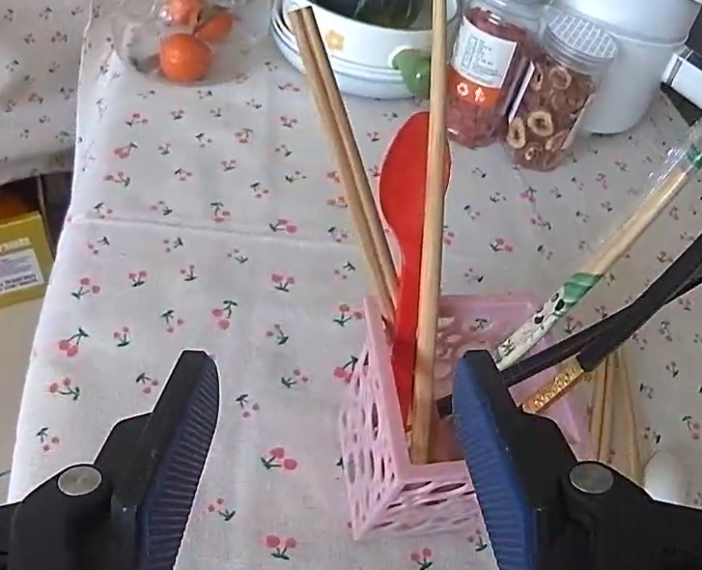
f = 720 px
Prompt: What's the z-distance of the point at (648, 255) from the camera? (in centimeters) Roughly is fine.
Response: 44cm

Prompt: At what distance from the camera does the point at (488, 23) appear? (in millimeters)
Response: 393mm

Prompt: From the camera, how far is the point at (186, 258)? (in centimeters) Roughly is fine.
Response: 35cm

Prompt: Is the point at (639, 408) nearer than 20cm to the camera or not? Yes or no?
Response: No

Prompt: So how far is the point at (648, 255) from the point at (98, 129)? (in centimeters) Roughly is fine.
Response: 44cm

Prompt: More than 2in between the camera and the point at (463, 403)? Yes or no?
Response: Yes

